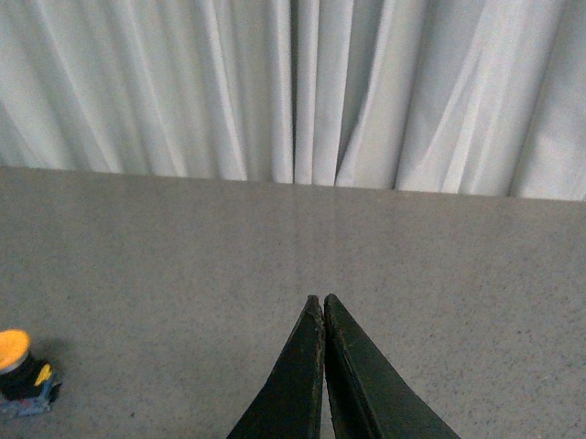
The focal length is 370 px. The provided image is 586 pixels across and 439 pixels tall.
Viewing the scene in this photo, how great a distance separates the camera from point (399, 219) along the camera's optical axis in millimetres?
545

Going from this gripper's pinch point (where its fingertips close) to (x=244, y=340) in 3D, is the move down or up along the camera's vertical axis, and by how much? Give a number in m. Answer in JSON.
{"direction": "down", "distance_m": 0.096}

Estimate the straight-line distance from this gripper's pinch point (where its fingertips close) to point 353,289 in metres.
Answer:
0.334

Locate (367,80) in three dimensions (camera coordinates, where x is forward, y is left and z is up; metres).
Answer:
(0.519, -0.106, 0.206)

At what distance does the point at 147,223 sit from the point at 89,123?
25.6 cm

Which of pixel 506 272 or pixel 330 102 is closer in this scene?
pixel 506 272

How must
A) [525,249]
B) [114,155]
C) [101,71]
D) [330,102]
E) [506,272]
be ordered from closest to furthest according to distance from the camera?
[506,272] → [525,249] → [330,102] → [101,71] → [114,155]

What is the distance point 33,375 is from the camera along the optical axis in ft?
0.963

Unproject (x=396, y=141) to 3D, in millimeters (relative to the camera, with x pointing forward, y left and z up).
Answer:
(589, -168, 134)

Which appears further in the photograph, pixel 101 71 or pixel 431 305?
pixel 101 71

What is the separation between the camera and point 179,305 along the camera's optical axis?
41.0 cm

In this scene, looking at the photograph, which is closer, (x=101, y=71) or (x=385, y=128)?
(x=385, y=128)

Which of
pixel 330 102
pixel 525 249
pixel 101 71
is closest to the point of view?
pixel 525 249

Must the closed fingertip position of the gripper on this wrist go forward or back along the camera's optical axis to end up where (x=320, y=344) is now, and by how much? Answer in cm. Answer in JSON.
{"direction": "back", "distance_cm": 2.2}

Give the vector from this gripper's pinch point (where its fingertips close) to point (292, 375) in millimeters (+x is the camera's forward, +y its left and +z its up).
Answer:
(-32, 8, -6)

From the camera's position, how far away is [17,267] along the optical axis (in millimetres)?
473

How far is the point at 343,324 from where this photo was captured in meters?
0.084

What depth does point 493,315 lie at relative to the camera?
38.3 cm

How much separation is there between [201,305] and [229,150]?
0.321 meters

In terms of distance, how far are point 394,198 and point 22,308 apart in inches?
20.76

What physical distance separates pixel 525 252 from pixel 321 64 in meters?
0.374

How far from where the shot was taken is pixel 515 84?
1.673 feet

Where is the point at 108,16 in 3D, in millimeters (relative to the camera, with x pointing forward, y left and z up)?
(558, 286, 321)

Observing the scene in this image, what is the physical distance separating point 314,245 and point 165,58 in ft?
1.293

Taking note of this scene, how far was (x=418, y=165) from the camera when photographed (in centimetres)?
57.5

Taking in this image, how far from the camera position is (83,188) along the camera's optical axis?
657 mm

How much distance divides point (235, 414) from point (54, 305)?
26.1cm
